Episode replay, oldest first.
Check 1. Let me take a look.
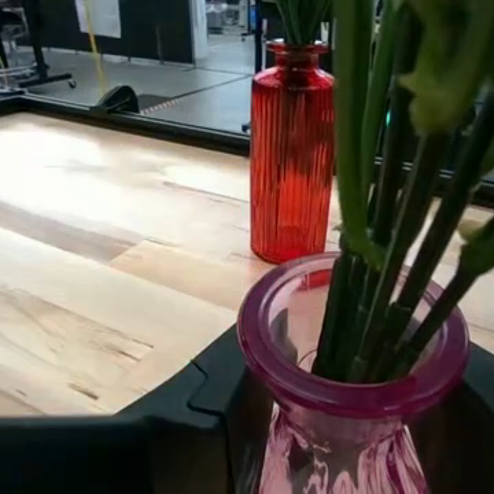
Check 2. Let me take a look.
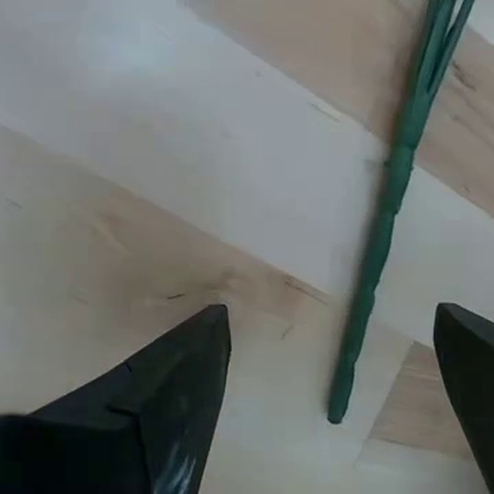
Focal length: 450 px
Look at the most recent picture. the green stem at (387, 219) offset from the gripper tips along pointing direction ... 21 mm
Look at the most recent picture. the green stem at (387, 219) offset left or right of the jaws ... right 15 mm
